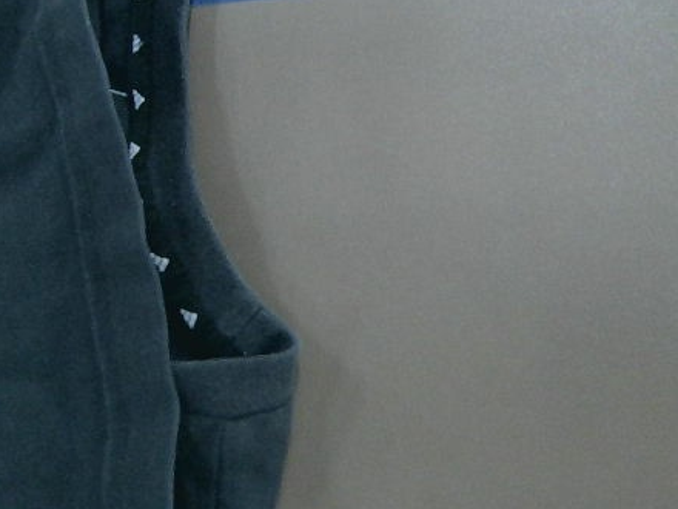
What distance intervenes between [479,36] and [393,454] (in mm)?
127

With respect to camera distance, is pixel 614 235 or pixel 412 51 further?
pixel 412 51

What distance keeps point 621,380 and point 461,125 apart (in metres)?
0.085

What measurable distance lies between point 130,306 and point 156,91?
0.071 metres

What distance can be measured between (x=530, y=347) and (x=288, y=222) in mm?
80

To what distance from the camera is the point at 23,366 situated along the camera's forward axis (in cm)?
21.3

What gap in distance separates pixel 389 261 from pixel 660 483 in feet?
0.307

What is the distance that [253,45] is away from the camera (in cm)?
23.1

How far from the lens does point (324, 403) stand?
0.209 meters

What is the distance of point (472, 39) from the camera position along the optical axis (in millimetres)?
216

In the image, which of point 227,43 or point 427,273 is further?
point 227,43

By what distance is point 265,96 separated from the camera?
0.746 feet

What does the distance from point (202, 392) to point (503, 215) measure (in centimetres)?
9.9

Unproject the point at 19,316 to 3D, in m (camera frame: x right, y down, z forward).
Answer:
(-0.095, 0.018, 0.217)

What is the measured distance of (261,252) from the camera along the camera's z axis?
0.220 m

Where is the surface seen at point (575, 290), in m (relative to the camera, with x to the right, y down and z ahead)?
(0.067, 0.010, 0.199)

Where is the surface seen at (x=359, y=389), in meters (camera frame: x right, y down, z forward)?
(0.006, 0.039, 0.208)

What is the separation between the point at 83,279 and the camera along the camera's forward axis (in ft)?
0.695

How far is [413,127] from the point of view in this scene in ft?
0.708

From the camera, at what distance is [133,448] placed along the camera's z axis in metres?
0.197

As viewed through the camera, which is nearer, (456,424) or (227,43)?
(456,424)
